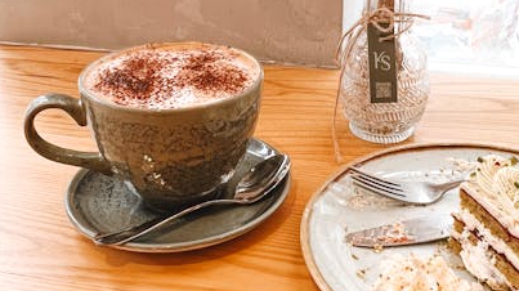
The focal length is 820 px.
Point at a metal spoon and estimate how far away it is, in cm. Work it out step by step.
Pixel: (241, 196)
Edges: (97, 242), (287, 168)
Size in the image = √((287 - 97)² + (242 - 168)²) = 204 px
True size ≈ 13.6 cm
Distance from the camera = focal length × true size / size in the image = 820 × 13.6 / 204 = 54.7 cm
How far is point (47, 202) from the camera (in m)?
0.563
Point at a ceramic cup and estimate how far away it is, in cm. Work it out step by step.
Pixel: (161, 119)
Edges: (27, 134), (259, 103)
Size in the image = √((259 - 27)² + (134 - 103)²) = 234 px
True size ≈ 14.2 cm
Distance from the camera = focal length × true size / size in the image = 820 × 14.2 / 234 = 49.8 cm
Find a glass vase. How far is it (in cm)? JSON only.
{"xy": [405, 63], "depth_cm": 62.4}
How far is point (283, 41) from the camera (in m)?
0.791
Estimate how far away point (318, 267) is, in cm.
47.4
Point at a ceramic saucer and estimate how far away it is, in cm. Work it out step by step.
Pixel: (182, 236)
Edges: (68, 215), (280, 205)
Size in the image = √((280 - 68)² + (215 - 205)²) = 212 px
True size ≈ 13.4 cm
Distance from the camera = focal length × true size / size in the image = 820 × 13.4 / 212 = 51.8 cm
